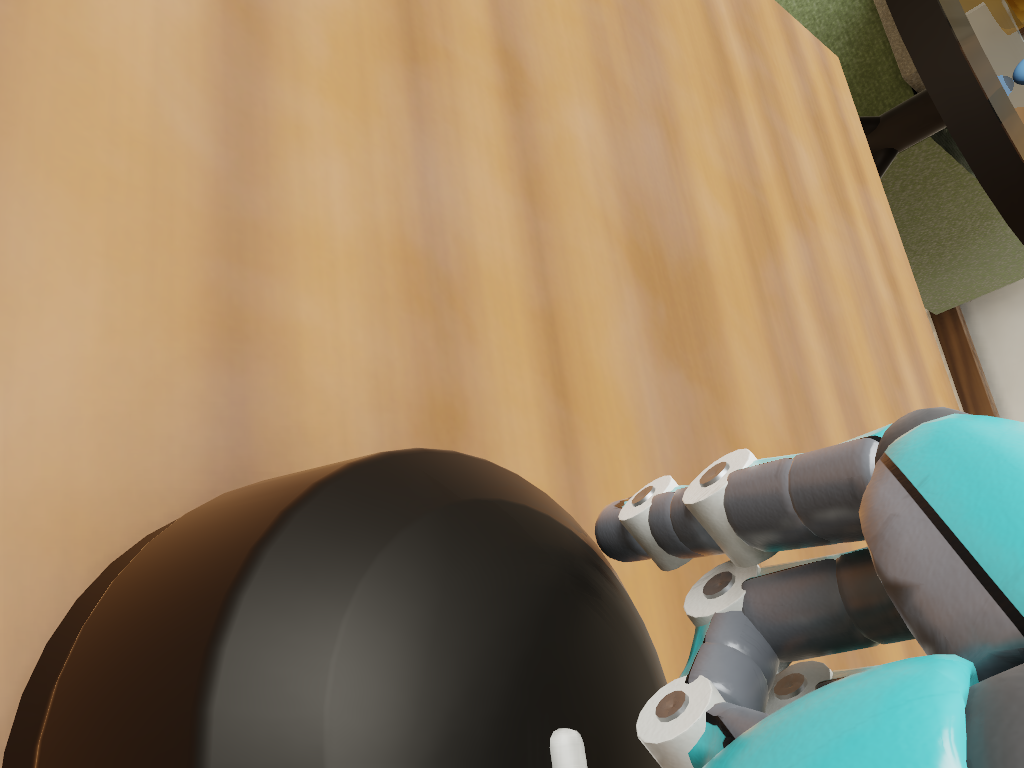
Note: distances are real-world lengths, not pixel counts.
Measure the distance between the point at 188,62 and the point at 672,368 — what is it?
0.15 meters

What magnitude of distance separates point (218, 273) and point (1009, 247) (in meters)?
3.11

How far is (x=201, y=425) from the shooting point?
15.4cm

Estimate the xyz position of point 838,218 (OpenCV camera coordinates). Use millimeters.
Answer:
(152, -77, 428)

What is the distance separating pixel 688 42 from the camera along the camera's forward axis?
0.38m

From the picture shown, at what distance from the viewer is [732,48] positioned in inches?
16.20

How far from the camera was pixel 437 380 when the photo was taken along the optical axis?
0.20m

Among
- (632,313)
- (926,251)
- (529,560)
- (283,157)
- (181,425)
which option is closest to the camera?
(529,560)

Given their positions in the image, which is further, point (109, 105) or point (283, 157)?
point (283, 157)

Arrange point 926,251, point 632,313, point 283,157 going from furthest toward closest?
point 926,251, point 632,313, point 283,157

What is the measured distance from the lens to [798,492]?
0.315 ft

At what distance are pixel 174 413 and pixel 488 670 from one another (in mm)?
75

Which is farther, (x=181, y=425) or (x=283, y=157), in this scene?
(x=283, y=157)

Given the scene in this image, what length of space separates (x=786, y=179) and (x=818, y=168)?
0.153 ft

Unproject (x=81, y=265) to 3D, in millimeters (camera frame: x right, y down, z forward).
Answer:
(-70, -19, 150)

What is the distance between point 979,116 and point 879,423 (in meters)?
1.54

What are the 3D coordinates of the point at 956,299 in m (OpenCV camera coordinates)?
(1.511, -0.287, 3.134)

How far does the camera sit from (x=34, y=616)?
0.13m

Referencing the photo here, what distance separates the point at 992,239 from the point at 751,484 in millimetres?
3040

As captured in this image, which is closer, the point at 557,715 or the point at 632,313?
the point at 557,715

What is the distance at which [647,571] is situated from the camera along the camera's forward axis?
226 mm

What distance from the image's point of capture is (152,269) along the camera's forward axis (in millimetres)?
159

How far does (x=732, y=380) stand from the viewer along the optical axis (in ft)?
0.97
